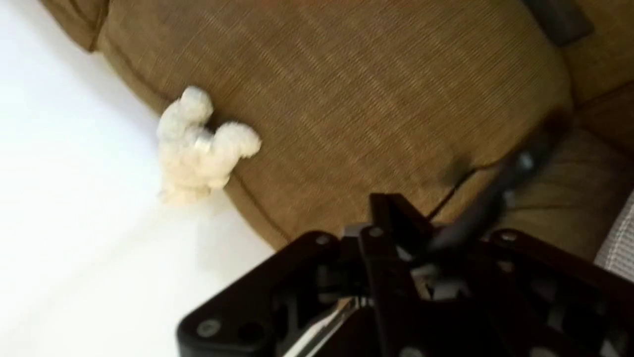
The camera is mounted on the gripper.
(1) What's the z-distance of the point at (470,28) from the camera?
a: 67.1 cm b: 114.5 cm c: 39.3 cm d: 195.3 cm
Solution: c
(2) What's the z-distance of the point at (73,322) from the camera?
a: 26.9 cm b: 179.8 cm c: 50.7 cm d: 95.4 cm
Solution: c
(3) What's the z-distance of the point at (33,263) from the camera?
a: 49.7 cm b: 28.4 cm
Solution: a
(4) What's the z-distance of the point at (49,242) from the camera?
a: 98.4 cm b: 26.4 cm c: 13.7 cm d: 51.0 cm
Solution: d
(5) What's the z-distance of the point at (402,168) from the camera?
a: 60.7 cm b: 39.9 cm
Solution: b
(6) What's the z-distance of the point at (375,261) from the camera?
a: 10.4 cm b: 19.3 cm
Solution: a
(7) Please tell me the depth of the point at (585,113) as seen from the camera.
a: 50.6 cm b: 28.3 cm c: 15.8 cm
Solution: a
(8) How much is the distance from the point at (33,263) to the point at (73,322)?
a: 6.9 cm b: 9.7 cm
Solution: b
